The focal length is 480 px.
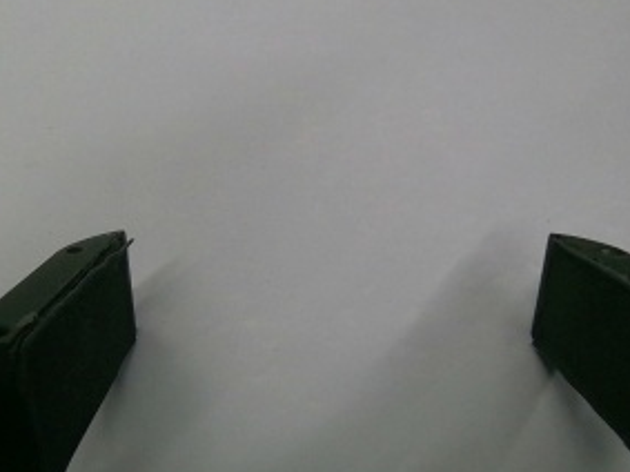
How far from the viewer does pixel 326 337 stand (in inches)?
3.97

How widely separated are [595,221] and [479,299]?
3.7cm

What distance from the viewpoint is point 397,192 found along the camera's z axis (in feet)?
0.387

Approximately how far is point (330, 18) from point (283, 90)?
32 mm

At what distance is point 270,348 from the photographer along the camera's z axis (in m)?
0.099

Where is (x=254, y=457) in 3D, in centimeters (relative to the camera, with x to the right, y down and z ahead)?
(-1.1, 4.1, 9.0)

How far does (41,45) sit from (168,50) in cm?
3.7

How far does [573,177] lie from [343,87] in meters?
0.063

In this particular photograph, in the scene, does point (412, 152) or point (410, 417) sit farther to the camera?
point (412, 152)

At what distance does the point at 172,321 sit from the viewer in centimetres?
10.1

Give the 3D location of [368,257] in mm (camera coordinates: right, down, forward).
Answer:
(12, 5, 110)

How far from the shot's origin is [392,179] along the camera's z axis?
120mm

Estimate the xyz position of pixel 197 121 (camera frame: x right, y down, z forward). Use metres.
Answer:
(-0.031, -0.030, 0.125)

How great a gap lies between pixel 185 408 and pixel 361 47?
10.7cm

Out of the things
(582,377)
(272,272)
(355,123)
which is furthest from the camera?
(355,123)

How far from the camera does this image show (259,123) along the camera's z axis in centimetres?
12.5

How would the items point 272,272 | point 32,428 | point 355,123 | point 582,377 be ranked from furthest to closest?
point 355,123
point 272,272
point 582,377
point 32,428

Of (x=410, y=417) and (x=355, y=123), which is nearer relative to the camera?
(x=410, y=417)

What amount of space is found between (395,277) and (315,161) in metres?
0.035

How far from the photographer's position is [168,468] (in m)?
0.088

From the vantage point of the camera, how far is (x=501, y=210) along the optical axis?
4.61 inches

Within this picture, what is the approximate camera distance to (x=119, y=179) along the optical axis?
4.57 inches
